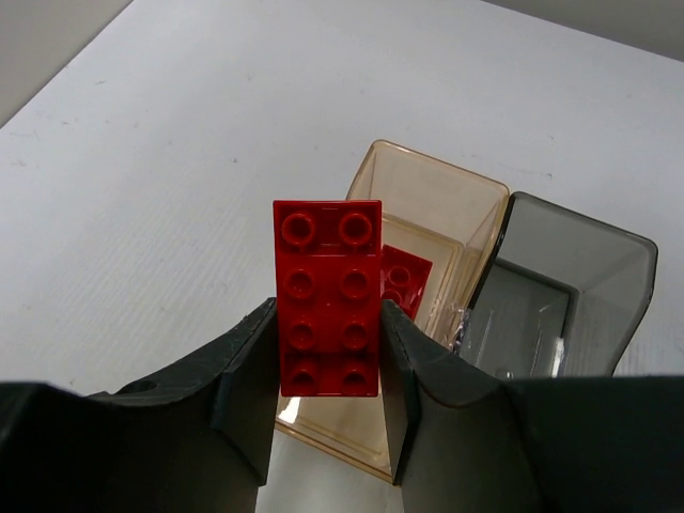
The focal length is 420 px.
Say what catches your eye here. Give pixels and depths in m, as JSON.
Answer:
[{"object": "tan tray", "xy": [438, 166], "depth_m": 0.230}, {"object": "red lego", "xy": [327, 299], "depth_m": 0.126}]

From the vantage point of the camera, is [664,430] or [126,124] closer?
[664,430]

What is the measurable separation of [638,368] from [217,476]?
272 mm

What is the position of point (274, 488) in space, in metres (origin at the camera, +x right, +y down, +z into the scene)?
(-0.037, 0.118, 0.216)

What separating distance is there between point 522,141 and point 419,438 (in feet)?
1.013

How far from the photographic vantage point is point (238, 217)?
28.2cm

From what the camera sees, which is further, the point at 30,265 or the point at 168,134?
the point at 168,134

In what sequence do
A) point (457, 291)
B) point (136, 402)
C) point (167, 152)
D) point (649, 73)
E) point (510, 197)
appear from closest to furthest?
1. point (136, 402)
2. point (510, 197)
3. point (457, 291)
4. point (167, 152)
5. point (649, 73)

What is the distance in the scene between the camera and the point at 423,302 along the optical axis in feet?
0.856

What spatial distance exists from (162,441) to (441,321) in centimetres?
21.2

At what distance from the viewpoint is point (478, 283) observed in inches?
8.67

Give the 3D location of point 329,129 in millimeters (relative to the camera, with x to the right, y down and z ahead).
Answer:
(-12, -101, 318)

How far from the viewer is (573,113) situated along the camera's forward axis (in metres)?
0.340

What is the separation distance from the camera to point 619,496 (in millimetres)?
28

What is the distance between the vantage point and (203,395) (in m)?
0.071

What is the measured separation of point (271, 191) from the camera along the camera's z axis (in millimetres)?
292

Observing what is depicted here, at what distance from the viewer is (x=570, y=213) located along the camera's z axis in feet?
0.724

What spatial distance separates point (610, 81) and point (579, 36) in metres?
0.058
